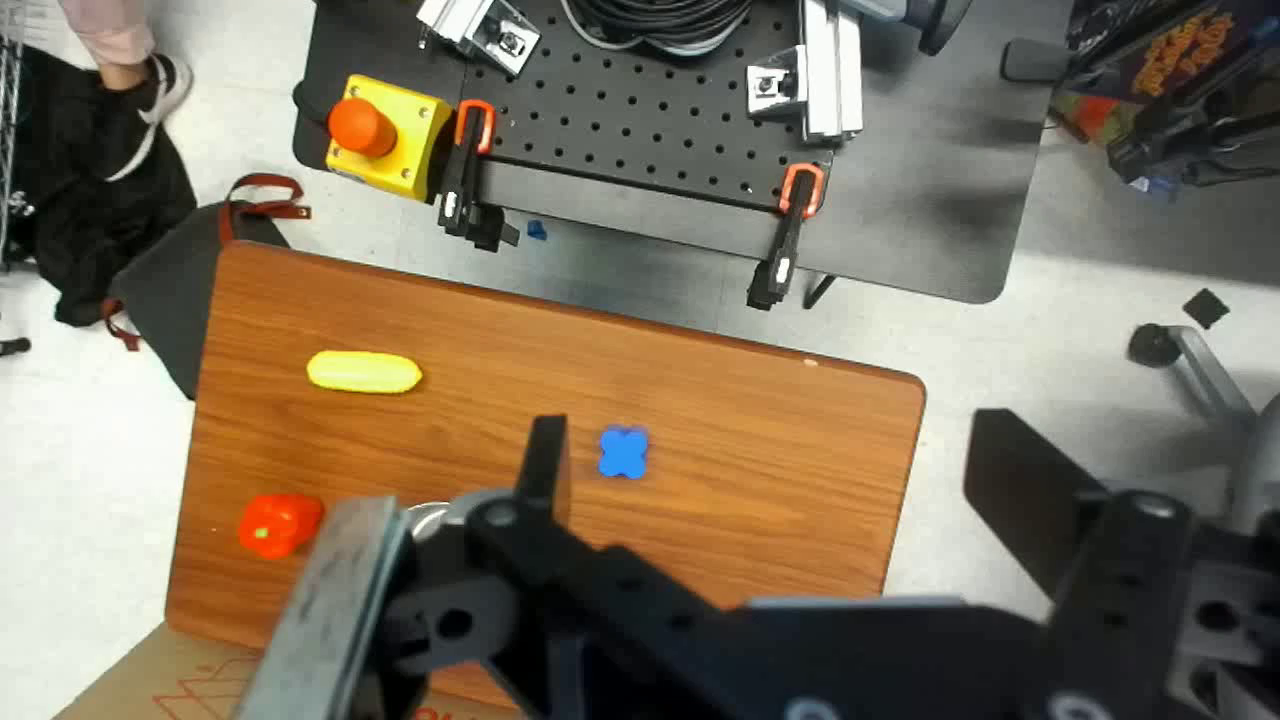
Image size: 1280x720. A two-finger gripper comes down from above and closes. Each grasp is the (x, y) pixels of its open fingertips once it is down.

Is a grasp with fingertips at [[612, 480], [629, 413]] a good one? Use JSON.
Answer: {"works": true}

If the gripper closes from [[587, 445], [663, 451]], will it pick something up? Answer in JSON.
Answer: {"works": true}

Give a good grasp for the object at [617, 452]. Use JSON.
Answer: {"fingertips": [[592, 448], [658, 449]]}

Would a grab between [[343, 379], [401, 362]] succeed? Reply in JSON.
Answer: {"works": false, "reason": "too_narrow"}

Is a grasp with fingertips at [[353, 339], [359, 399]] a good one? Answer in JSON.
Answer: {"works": true}

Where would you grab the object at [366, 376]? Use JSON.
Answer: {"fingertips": [[371, 401], [372, 339]]}

